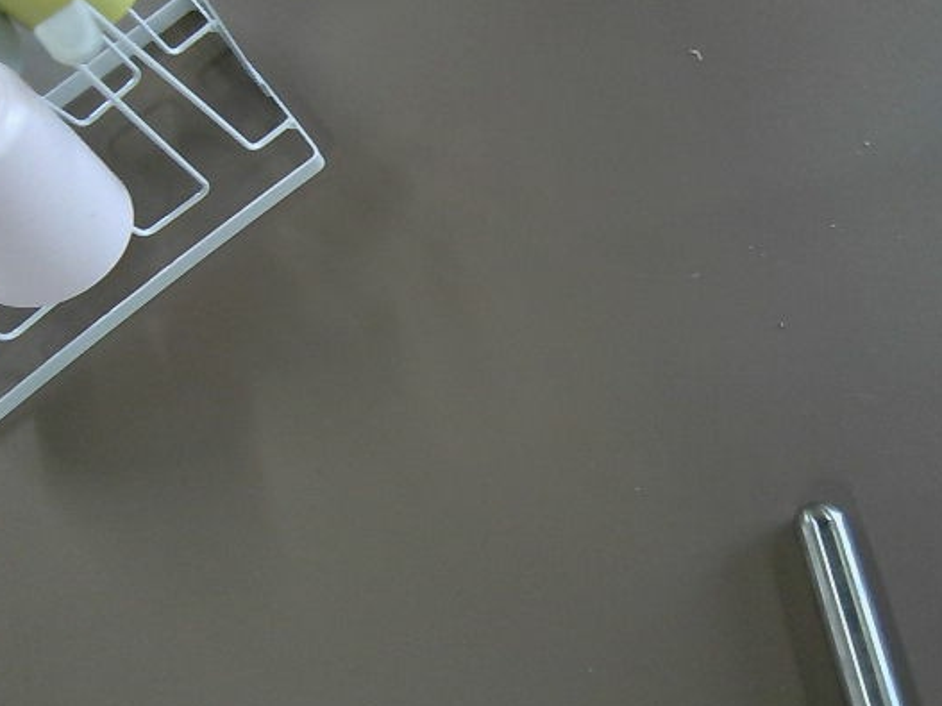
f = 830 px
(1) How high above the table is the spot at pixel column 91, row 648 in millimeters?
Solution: 0mm
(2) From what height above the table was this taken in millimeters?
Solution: 414mm
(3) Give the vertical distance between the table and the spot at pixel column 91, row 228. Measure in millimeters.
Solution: 101mm
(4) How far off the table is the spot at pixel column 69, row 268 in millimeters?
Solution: 98mm
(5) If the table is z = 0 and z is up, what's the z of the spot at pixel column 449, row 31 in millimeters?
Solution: 0mm
